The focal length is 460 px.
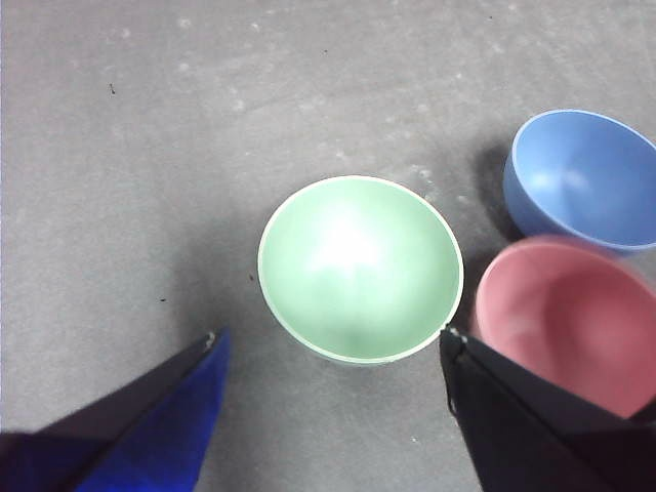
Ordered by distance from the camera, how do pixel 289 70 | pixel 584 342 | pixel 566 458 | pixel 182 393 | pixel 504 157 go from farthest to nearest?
pixel 289 70, pixel 504 157, pixel 584 342, pixel 182 393, pixel 566 458

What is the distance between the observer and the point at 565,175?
472 millimetres

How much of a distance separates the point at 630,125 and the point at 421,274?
1.148 ft

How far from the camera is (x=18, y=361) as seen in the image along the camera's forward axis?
363mm

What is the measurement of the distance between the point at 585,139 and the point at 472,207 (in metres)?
0.12

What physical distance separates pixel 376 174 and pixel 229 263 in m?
0.17

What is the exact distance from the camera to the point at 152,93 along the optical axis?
1.652 ft

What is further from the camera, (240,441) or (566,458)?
(240,441)

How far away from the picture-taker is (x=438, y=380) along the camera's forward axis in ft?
1.25

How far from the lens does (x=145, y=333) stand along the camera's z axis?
38.1 centimetres

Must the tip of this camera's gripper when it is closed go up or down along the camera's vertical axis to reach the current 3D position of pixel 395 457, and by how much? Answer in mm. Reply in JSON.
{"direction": "down", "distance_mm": 132}

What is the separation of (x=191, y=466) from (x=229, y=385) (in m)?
0.27

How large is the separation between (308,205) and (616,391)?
0.27 metres

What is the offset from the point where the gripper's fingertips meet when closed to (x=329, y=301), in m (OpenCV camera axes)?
(-0.005, 0.020, 0.264)

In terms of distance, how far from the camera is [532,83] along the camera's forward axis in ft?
1.83

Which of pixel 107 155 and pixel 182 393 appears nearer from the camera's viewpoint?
pixel 182 393

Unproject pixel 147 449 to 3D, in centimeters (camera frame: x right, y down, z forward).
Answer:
(-3.4, 3.7, 8.5)

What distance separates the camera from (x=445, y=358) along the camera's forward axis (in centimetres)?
12.7

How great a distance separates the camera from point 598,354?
368 mm

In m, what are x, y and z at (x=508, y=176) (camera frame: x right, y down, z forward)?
(0.149, -0.060, 0.404)

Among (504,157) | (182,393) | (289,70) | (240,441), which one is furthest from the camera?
(289,70)

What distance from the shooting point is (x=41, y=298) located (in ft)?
1.27

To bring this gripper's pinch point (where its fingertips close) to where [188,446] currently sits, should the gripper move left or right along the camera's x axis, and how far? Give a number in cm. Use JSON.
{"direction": "left", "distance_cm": 3.2}

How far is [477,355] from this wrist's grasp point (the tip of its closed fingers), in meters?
0.04

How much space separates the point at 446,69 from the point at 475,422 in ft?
1.73

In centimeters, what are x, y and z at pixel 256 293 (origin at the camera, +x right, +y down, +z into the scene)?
(-6.9, 4.1, 40.6)

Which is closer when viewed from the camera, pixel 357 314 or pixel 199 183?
pixel 357 314
